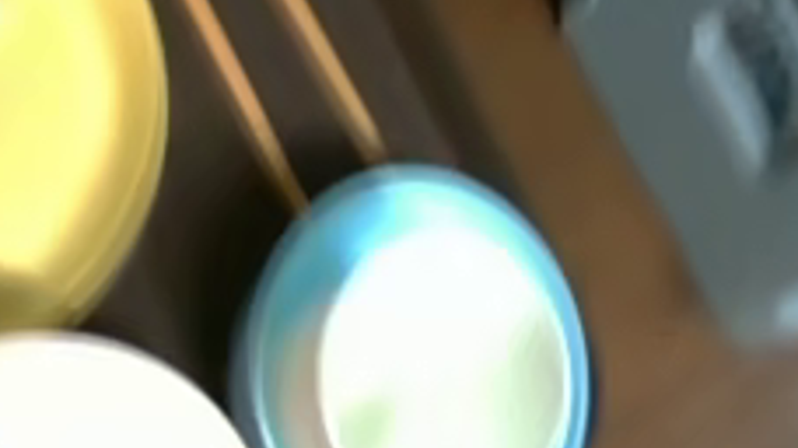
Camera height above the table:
344 millimetres
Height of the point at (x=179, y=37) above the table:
0 millimetres
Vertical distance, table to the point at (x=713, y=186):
33 millimetres
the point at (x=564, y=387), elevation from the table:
44 millimetres
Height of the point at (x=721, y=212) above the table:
31 millimetres
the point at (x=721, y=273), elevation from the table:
16 millimetres
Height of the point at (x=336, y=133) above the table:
0 millimetres
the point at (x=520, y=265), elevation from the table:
44 millimetres
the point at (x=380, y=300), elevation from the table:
37 millimetres
